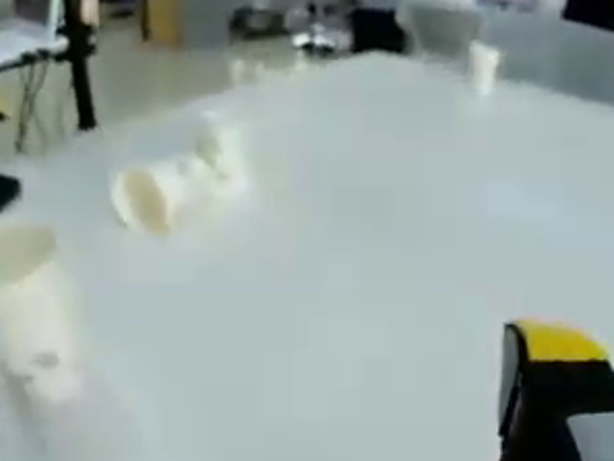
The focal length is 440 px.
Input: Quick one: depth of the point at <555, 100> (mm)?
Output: Depth: 827 mm.
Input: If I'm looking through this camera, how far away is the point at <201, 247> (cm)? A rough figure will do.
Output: About 39 cm from the camera.
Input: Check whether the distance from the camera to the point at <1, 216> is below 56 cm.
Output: yes
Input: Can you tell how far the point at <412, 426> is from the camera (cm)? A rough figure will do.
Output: 24 cm or so.
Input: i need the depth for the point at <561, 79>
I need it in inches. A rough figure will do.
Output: 34 in from the camera.
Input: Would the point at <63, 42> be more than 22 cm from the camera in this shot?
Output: yes
